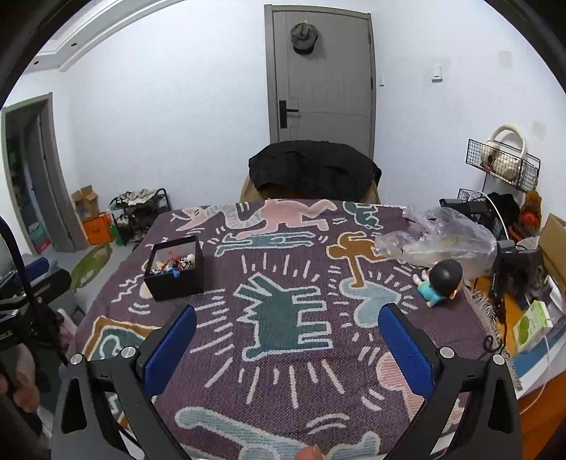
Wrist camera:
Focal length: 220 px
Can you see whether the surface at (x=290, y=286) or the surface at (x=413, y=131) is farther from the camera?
surface at (x=413, y=131)
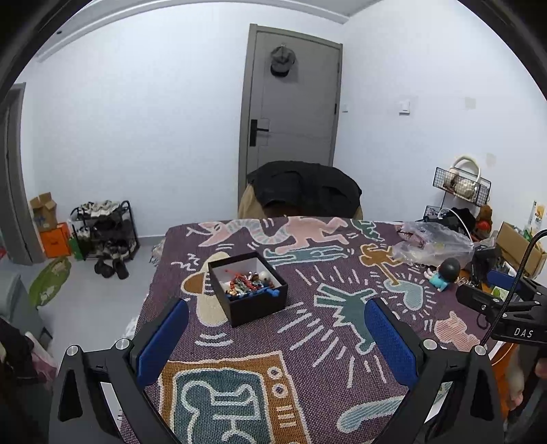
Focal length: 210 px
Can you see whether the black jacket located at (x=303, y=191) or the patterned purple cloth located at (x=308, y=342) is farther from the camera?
black jacket
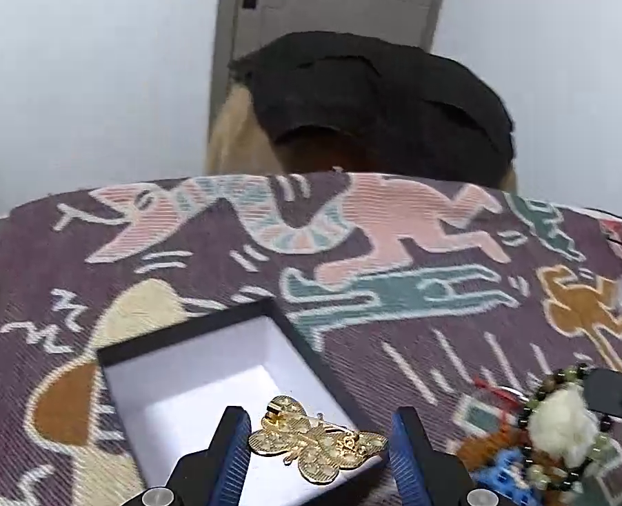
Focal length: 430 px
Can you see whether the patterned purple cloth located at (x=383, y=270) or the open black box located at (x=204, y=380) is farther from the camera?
patterned purple cloth
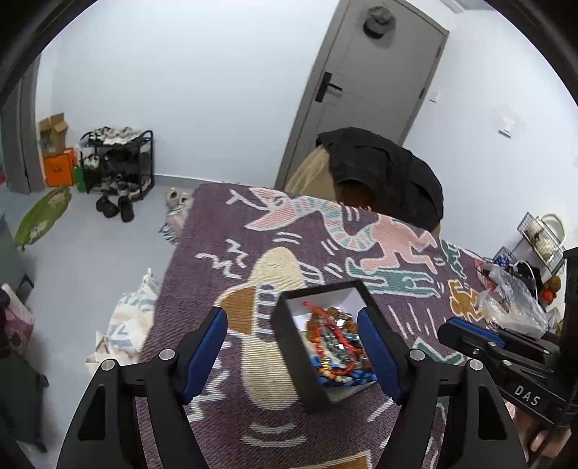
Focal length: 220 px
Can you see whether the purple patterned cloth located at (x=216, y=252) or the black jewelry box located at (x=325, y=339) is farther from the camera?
purple patterned cloth
